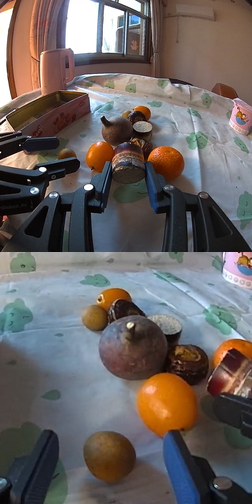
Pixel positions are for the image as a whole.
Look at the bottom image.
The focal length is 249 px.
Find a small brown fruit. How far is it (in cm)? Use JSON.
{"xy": [109, 455], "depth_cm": 11.0}
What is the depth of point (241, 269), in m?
0.387
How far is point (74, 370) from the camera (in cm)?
19.1
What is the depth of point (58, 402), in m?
0.164
